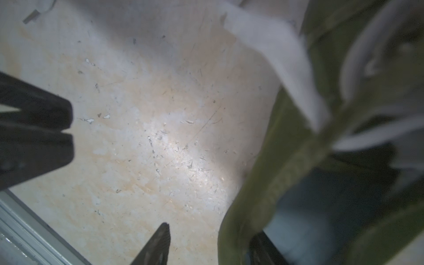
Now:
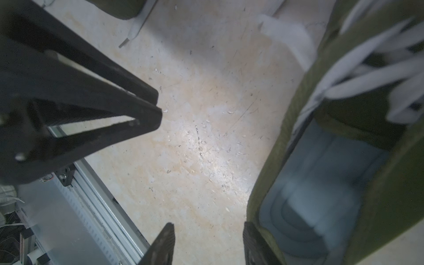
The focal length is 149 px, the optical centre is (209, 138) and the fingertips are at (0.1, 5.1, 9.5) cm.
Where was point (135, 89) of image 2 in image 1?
[18, 100]
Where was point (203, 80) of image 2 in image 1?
[154, 79]
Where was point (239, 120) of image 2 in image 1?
[201, 130]
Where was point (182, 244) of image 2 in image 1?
out of view
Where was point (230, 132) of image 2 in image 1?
[191, 144]
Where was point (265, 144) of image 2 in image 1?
[231, 159]
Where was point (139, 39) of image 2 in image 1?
[57, 14]
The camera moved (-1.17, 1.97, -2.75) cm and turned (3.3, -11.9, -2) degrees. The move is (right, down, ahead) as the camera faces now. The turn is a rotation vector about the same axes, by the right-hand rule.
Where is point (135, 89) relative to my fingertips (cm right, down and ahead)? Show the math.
Match in image 1: (18, 100)
Lens distortion: small
Corrected for the turn = (18, 100) rotated by (-3.3, 11.9, 2) degrees = (86, 111)
Disparity in x = 86 - 135 = -49 px
Pixels from centre = 86 - 209 = -123 px
Depth = (focal length · move right - pixels from centre · move ahead) / disparity = (149 · (-1.17) - (-123) · (-2.75)) / (-49) = (-174.33 - 338.25) / (-49) = -512.58 / (-49) = 10.5 cm
Right of the camera = (x - centre x) · depth / focal length = (135 - 209) · 10.5 / 149 = -5.2 cm
Down from the camera = (y - centre y) · depth / focal length = (89 - 138) · 10.5 / 149 = -3.5 cm
From the fingertips = (right, down, depth) - fingertips = (-5.2, -3.5, 10.5) - (0.1, 5.1, 9.5) = (-5.3, -8.6, 1.0) cm
Between the fingers? no
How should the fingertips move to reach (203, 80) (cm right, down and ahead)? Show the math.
Match in image 1: (154, 79)
Lens distortion: small
Corrected for the turn = (154, 79) rotated by (-3.3, 11.9, 2) degrees = (190, 90)
Disparity in x = 190 - 203 = -13 px
Pixels from centre = 190 - 209 = -19 px
Depth = (focal length · move right - pixels from centre · move ahead) / disparity = (149 · (-1.17) - (-19) · (-2.75)) / (-13) = (-174.33 - 52.25) / (-13) = -226.58 / (-13) = 17.4 cm
Right of the camera ≈ -0.7 cm
Down from the camera ≈ -6.4 cm
From the fingertips = (right, down, depth) - fingertips = (-0.7, -6.4, 17.4) - (0.1, 5.1, 9.5) = (-0.8, -11.5, 7.9) cm
Between the fingers? no
